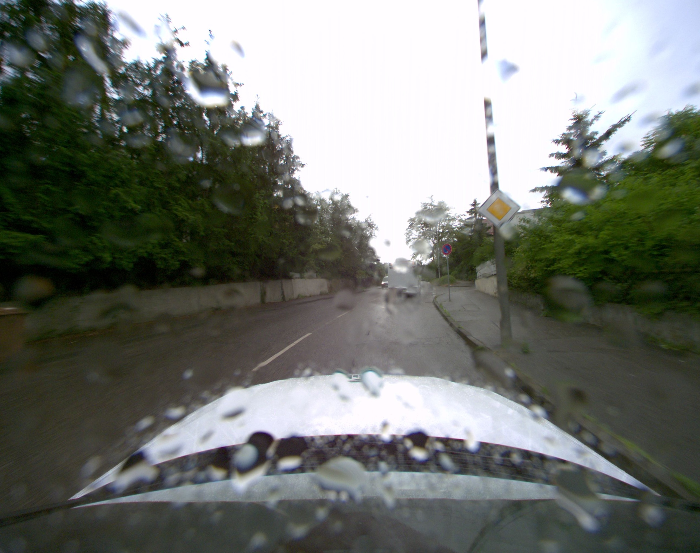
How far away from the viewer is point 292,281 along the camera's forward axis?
63.8 ft

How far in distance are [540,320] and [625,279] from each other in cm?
229

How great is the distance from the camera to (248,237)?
11.3 m

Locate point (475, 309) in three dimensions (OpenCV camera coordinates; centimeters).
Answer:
(459, 130, 994)

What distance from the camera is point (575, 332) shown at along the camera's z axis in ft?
19.0

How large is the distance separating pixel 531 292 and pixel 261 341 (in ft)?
31.2

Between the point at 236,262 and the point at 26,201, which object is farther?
the point at 236,262

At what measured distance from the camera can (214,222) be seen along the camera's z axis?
10.5 metres

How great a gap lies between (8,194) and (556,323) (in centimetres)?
1273

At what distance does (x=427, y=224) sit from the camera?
48.0 m

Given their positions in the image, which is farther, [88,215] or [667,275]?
[88,215]

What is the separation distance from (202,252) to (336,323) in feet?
20.3

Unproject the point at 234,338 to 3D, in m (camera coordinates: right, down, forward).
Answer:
(-3.15, 1.65, 6.88)

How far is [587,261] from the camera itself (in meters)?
6.40

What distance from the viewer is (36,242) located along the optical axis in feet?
17.2

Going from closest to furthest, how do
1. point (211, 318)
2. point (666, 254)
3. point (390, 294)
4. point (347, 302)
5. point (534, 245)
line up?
point (666, 254) < point (534, 245) < point (211, 318) < point (347, 302) < point (390, 294)

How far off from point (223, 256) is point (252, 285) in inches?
177

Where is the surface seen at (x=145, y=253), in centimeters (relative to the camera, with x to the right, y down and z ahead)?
(-594, -61, 743)

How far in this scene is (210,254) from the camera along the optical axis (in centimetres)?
1059

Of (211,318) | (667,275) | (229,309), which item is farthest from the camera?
(229,309)

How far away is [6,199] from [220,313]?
681 cm

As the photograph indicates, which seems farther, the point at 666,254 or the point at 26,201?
the point at 26,201

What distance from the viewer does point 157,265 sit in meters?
9.92
